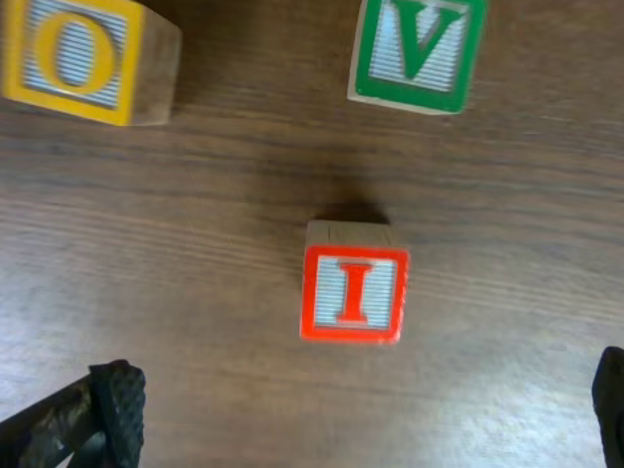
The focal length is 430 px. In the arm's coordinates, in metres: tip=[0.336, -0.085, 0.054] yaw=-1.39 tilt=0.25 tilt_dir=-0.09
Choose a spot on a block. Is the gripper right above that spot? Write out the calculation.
Block: at (92, 49)
Going straight down, the gripper lands at: (344, 322)
Gap right in the picture ≈ -0.063 m
Gap up in the picture ≈ 0.073 m
Picture right, in the arm's axes = (cos(yaw), sin(yaw)) = (cos(-1.39), sin(-1.39)) = (0.180, -0.984)
Picture up, in the arm's axes = (-sin(yaw), cos(yaw)) = (0.984, 0.180)
Move = gap right · picture right + gap up · picture up = -0.063 · (0.180, -0.984) + 0.073 · (0.984, 0.180) = (0.060, 0.075) m
Target = tip + move = (0.336, -0.085) + (0.060, 0.075) = (0.396, -0.010) m
Distance to move = √(0.060² + 0.075²) = 0.096 m
Lined up (within 0.02 m)? 0.096 ≥ 0.02, so no
